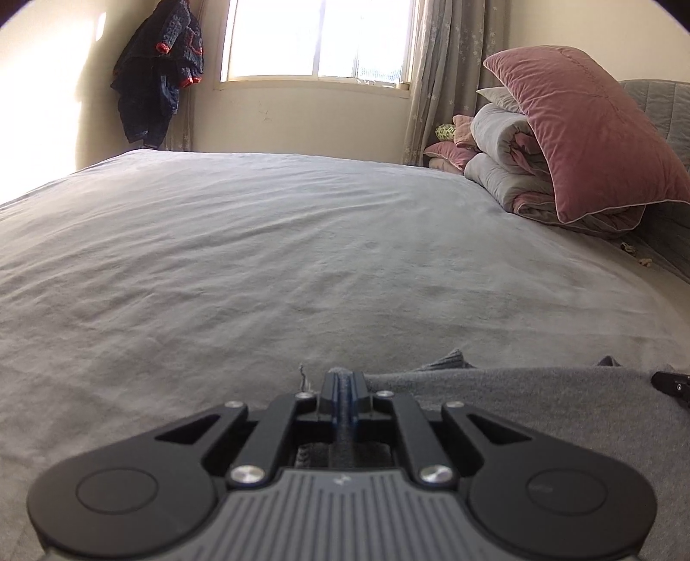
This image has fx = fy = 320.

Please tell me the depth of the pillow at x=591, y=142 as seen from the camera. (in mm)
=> About 462 mm.
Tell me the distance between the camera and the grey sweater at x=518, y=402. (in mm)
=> About 152 mm.
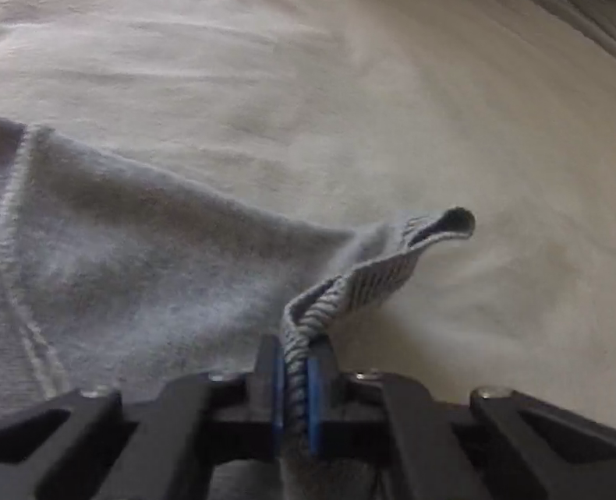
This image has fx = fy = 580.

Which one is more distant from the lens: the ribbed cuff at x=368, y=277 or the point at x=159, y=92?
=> The point at x=159, y=92.
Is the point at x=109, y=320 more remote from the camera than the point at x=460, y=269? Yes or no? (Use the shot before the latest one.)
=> No.
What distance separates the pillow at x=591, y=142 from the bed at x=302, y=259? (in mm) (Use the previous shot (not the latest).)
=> About 654 mm.
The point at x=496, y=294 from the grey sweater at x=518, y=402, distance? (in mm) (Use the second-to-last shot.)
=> About 166 mm.
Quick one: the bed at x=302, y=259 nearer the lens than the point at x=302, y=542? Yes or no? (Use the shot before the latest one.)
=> No.
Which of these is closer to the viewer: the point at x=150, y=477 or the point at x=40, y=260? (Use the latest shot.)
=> The point at x=150, y=477.
